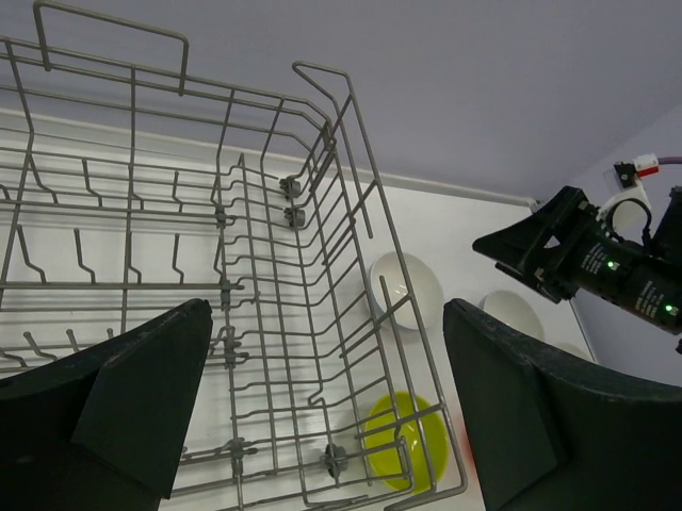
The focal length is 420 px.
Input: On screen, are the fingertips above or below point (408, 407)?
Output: In the shot, the fingertips are above point (408, 407).
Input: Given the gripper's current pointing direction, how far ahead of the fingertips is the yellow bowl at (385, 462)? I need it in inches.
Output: 1.7 in along the approach axis.
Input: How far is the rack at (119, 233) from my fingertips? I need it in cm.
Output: 43.1 cm in a straight line.
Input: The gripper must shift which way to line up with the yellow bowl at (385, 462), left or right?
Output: Hmm, right.
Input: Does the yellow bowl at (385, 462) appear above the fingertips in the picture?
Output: No.
